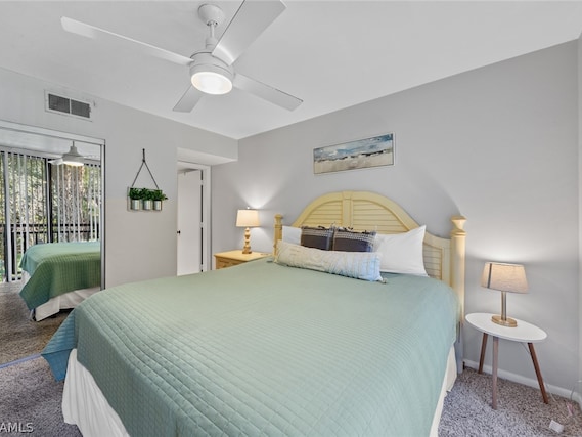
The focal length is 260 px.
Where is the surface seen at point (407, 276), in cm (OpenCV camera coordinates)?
(91, 46, 206)

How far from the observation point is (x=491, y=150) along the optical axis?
2.06m

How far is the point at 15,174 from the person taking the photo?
220 centimetres

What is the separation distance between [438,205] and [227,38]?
2035 millimetres

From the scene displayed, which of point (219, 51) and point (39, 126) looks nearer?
point (219, 51)

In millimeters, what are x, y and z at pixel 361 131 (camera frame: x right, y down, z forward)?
(734, -904, 2758)

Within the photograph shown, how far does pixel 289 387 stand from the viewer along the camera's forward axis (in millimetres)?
756

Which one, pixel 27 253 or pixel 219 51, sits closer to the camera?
pixel 219 51

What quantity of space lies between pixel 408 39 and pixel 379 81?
55 centimetres

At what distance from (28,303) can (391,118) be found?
3.78 metres

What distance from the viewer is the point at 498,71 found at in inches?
79.9

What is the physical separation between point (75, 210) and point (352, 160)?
2798 millimetres

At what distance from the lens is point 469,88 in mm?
2150

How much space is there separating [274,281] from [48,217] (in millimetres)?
2170

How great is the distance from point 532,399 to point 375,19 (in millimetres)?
2618

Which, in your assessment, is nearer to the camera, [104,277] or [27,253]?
[27,253]

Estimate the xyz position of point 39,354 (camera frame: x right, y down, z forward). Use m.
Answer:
(-2.18, 1.18, 2.26)

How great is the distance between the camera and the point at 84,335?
4.67 feet

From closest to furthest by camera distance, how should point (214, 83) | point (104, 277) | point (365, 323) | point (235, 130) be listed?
point (365, 323)
point (214, 83)
point (104, 277)
point (235, 130)

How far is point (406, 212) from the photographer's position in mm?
2462

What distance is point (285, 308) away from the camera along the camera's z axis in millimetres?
1388

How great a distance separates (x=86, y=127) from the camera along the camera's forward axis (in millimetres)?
2568

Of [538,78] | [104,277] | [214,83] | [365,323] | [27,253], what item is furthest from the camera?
[104,277]
